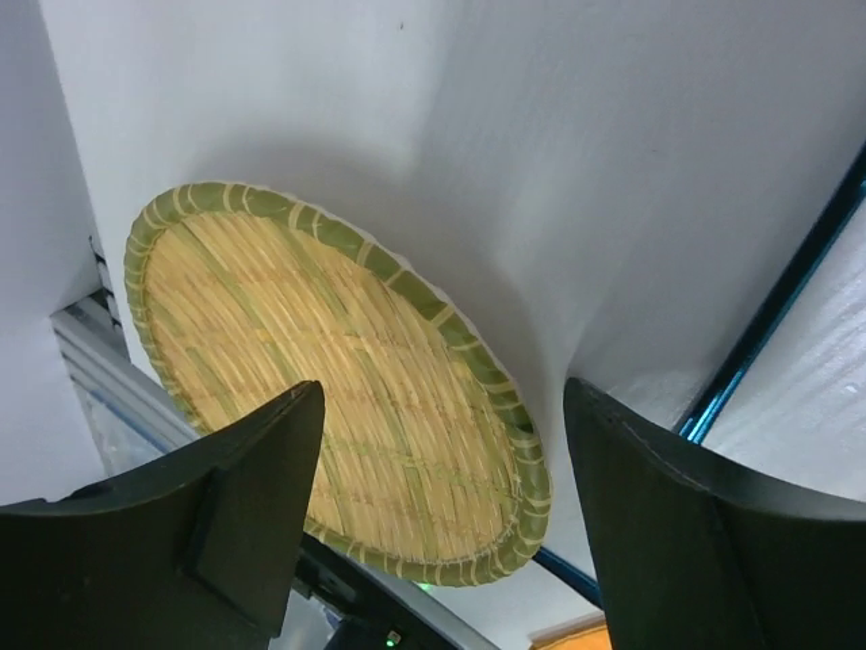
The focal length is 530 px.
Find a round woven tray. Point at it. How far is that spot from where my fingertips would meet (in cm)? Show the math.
Where the fingertips would meet: pixel (443, 394), depth ≈ 14.9 cm
Round woven tray: pixel (340, 393), depth ≈ 17.8 cm
Forward = object depth - fingertip depth = 17.8 - 14.9 = 2.9 cm
Right of the fingertips ≈ -3.4 cm
Down from the fingertips ≈ 0.4 cm
Straight-line distance = √(forward² + right² + down²) = √(2.9² + (-3.4)² + 0.4²) = 4.5 cm
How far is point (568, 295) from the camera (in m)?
0.132
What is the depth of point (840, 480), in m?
0.120
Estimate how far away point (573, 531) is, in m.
0.186
